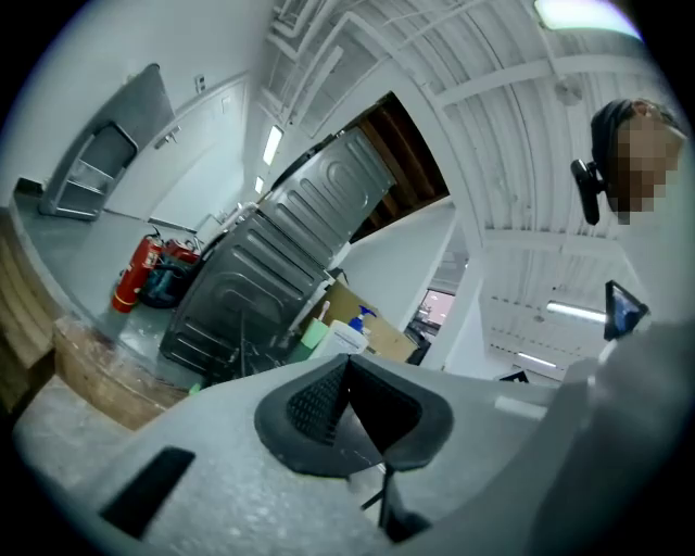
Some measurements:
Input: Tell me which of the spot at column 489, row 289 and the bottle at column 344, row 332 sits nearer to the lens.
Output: the bottle at column 344, row 332
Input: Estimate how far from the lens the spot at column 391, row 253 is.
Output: 1.94 meters
